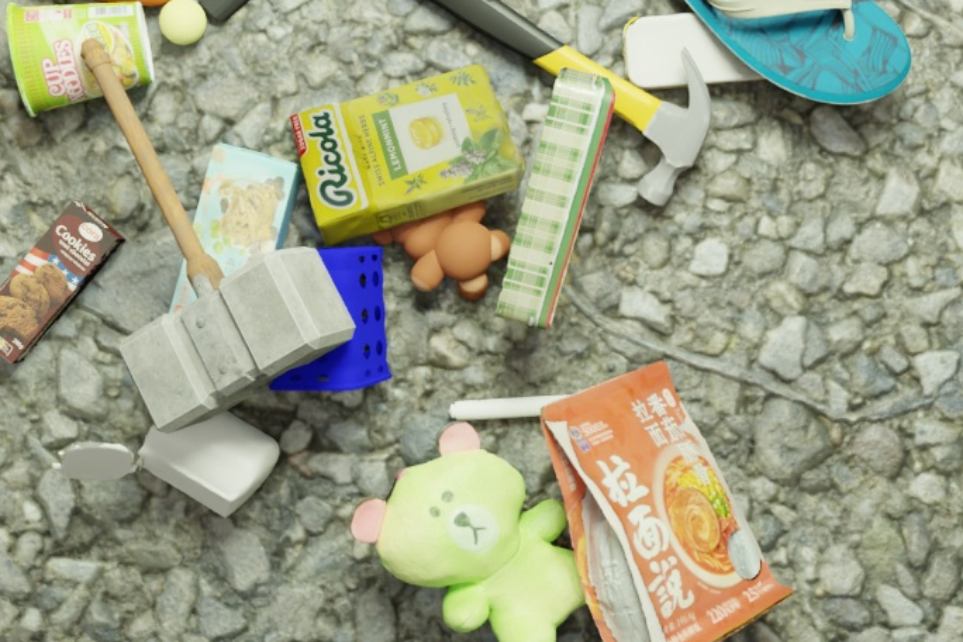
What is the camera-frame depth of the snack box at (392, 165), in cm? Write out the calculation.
Edge pixels: (304, 179), (508, 121)
Actual span parallel to the image plane ≈ 18.0 cm
Apparent span = √((508 − 304)² + (179 − 121)²) = 212 px
Focal length ≈ 1290 px
Depth = focal length × actual span / apparent span = 1290 × 18.0 / 212 = 109.5 cm
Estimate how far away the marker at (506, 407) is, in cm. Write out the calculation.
Edge pixels: (450, 404), (564, 398)
Actual span parallel to the image plane ≈ 9.9 cm
Apparent span = √((564 − 450)² + (404 − 398)²) = 114 px
Depth = focal length × actual span / apparent span = 1290 × 9.9 / 114 = 112.0 cm
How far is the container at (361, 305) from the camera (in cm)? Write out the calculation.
Edge pixels: (329, 247), (329, 392)
Actual span parallel to the image plane ≈ 12.2 cm
Apparent span = 392 − 247 = 145 px
Depth = focal length × actual span / apparent span = 1290 × 12.2 / 145 = 108.5 cm
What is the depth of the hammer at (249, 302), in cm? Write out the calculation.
Edge pixels: (90, 38), (250, 393)
Actual span parallel to the image plane ≈ 31.2 cm
Apparent span = √((250 − 90)² + (393 − 38)²) = 389 px
Depth = focal length × actual span / apparent span = 1290 × 31.2 / 389 = 103.5 cm
